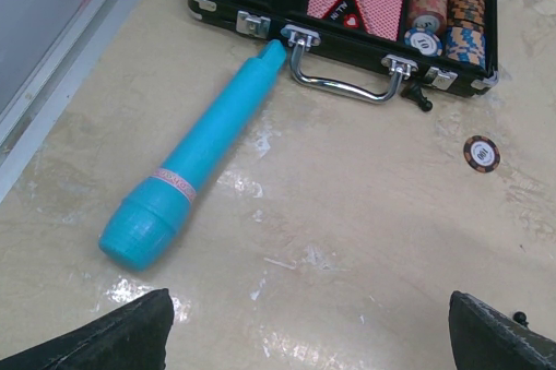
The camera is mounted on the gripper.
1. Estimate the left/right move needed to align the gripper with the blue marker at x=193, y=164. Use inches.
Left by 3.9 inches
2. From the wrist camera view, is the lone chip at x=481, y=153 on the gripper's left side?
No
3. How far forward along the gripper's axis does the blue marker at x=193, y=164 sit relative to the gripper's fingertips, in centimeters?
Around 18.7 centimeters
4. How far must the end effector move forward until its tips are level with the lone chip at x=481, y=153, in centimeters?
Around 28.3 centimeters
